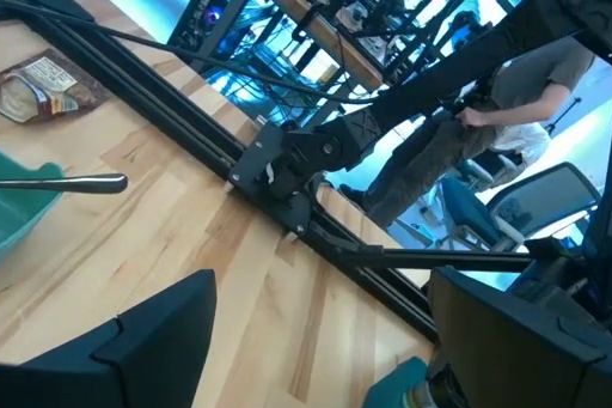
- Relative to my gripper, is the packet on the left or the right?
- Left.
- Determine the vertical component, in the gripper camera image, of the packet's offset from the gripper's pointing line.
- Up 1.8 inches.
